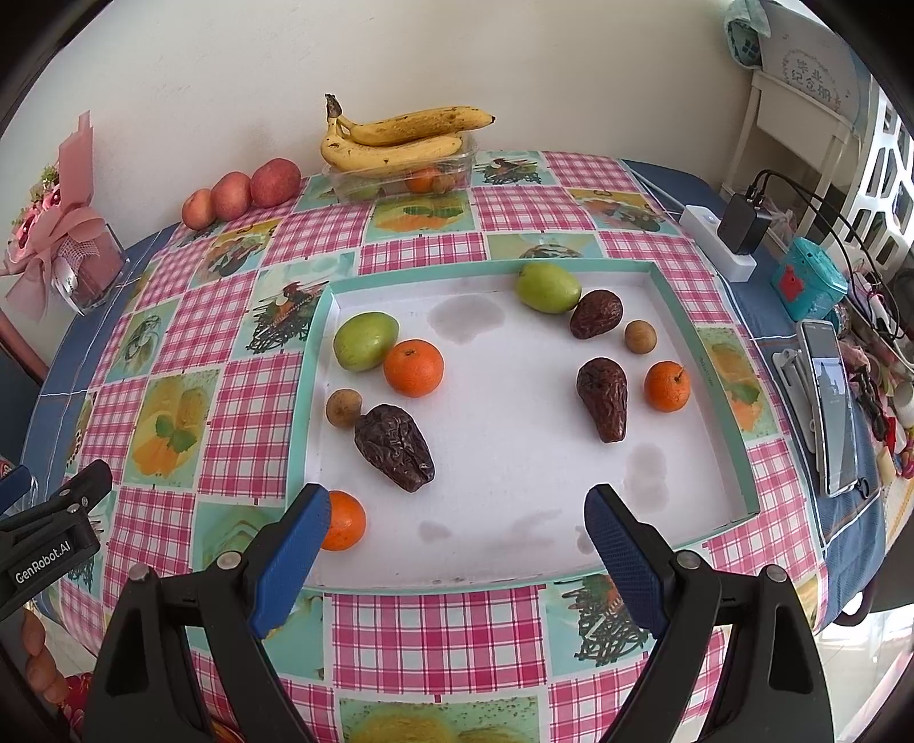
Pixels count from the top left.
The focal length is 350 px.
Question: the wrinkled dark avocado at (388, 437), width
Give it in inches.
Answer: 1.4

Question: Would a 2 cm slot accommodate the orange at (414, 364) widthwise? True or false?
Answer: false

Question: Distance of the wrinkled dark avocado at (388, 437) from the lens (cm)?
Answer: 19.5

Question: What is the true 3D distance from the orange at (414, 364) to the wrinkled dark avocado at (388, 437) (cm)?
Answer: 5.0

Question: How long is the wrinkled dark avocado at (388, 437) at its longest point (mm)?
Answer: 54

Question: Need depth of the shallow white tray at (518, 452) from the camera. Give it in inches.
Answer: 8.5

